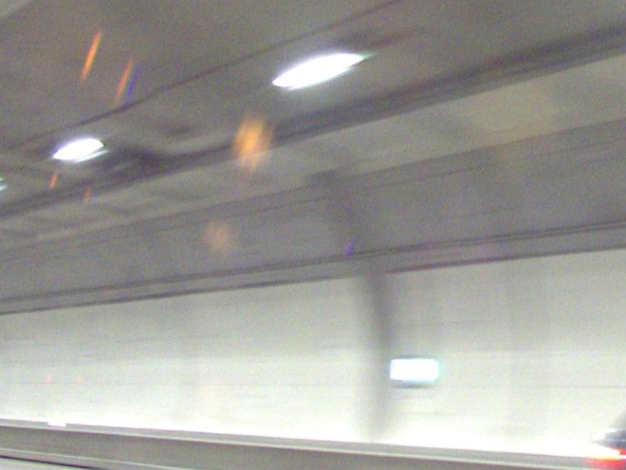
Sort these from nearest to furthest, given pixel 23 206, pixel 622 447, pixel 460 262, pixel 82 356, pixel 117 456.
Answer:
pixel 622 447 → pixel 117 456 → pixel 460 262 → pixel 23 206 → pixel 82 356

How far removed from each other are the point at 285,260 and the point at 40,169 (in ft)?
14.8

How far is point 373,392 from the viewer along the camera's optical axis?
55.9 feet

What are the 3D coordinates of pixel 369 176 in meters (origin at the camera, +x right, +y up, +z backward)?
(0.96, 0.93, -15.93)

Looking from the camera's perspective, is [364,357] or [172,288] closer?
[364,357]

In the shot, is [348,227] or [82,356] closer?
[348,227]

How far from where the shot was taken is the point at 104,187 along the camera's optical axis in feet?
63.0

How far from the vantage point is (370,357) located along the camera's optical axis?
680 inches

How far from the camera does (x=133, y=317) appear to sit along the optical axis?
23.9m

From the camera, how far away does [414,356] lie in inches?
644

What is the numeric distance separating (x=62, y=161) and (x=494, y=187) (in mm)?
7802

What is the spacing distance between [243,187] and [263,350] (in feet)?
11.8

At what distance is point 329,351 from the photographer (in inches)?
716

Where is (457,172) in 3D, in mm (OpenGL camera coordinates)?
(2229, 935, -14571)

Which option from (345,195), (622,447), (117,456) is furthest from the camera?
(345,195)

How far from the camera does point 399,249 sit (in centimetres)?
1629

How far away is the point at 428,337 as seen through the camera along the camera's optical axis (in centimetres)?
1610

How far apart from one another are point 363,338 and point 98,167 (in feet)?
17.5

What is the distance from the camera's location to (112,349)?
24889 millimetres

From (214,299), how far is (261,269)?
198 centimetres

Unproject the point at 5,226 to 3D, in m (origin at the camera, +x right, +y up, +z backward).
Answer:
(-6.91, 0.09, -23.93)

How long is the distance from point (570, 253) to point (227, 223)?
8018mm
